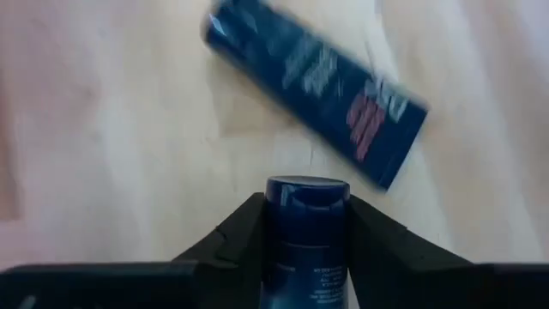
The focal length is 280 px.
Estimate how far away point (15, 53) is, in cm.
12.3
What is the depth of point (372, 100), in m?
0.119
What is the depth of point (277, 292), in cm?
9.0
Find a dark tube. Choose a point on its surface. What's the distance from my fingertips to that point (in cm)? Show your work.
Where the fingertips would meet: pixel (302, 206), depth ≈ 11.0 cm
Dark tube: pixel (305, 232), depth ≈ 8.7 cm
Ahead = object depth - fingertip depth = 8.7 - 11.0 = -2.3 cm
Right of the fingertips ≈ -0.1 cm
Down from the fingertips ≈ 0.4 cm
Total distance = √(ahead² + right² + down²) = √((-2.3)² + (-0.1)² + 0.4²) = 2.3 cm
